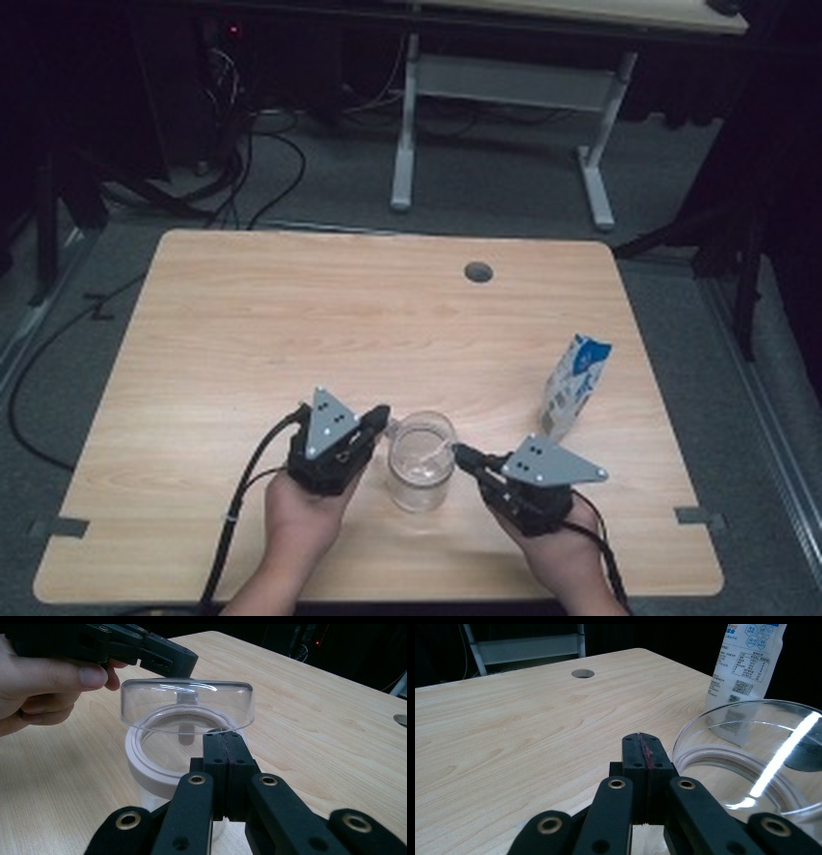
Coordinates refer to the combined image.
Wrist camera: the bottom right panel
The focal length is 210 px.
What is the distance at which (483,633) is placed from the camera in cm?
133.2

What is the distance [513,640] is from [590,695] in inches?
52.72

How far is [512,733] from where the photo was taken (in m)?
0.285

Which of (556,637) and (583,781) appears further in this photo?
(556,637)

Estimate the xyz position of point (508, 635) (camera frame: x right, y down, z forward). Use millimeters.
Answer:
(-748, -709, 1403)

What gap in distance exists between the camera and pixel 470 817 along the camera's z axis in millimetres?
192

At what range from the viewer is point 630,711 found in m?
0.345

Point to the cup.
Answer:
(751, 749)

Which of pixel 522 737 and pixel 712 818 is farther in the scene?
pixel 522 737

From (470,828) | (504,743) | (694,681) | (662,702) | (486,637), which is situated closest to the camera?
(470,828)

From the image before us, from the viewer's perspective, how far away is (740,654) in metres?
0.259

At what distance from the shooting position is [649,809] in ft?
0.267

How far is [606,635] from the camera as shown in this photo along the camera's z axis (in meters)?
1.763

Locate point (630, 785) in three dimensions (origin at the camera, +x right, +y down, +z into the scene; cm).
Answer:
(0.4, 1.6, 7.0)

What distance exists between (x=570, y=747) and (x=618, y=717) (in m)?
0.096

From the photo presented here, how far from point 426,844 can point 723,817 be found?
0.229 m

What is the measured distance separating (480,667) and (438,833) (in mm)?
1503

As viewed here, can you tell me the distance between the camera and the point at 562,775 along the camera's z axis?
0.772 ft
